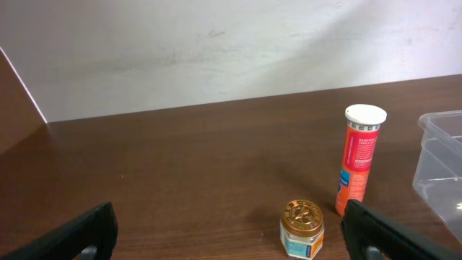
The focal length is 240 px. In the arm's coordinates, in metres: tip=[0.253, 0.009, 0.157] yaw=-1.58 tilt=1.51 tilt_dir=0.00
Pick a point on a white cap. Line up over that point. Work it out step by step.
White cap: at (368, 115)
Spot straight below the gripper: below the image
Offset right in the image ~ 0.125 m
Offset up in the image ~ 0.131 m
Image right, in the arm's axes = (cos(yaw), sin(yaw)) = (cos(-1.58), sin(-1.58)) = (-0.009, -1.000)
Image up, in the arm's axes = (-sin(yaw), cos(yaw)) = (1.000, -0.009)
Move = offset right * image right + offset up * image up = 0.125 * (-0.009, -1.000) + 0.131 * (1.000, -0.009) = (0.130, -0.126) m
Goal = tip + move = (0.253, 0.009) + (0.130, -0.126) = (0.383, -0.117) m
Length of the move = sqrt(0.130**2 + (-0.126)**2) = 0.181 m
Lined up to begin with (within 0.02 m)? 0.181 >= 0.02, so no
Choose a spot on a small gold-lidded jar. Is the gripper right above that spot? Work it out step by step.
Small gold-lidded jar: at (302, 224)
Spot straight below the gripper: below the image
Offset right in the image ~ 0.052 m
Offset up in the image ~ 0.080 m
Image right, in the arm's axes = (cos(yaw), sin(yaw)) = (cos(-1.58), sin(-1.58)) = (-0.009, -1.000)
Image up, in the arm's axes = (-sin(yaw), cos(yaw)) = (1.000, -0.009)
Move = offset right * image right + offset up * image up = 0.052 * (-0.009, -1.000) + 0.080 * (1.000, -0.009) = (0.080, -0.053) m
Goal = tip + move = (0.253, 0.009) + (0.080, -0.053) = (0.333, -0.044) m
Length of the move = sqrt(0.080**2 + (-0.053)**2) = 0.096 m
Lined up (within 0.02 m)? 0.096 >= 0.02, so no
